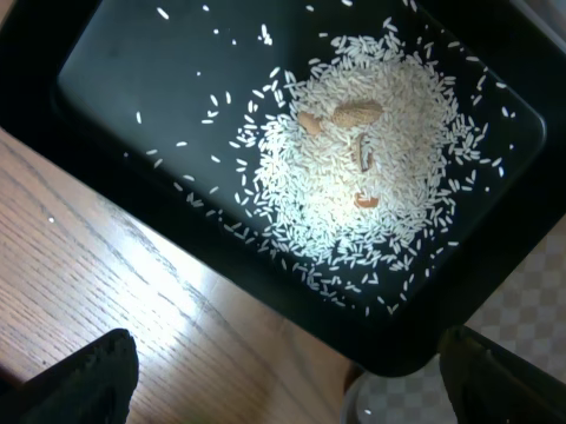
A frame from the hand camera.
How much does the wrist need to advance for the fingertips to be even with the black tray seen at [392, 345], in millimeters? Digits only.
110
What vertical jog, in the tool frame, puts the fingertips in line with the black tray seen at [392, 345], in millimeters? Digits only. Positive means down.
110
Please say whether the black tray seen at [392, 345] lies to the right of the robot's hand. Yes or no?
Yes
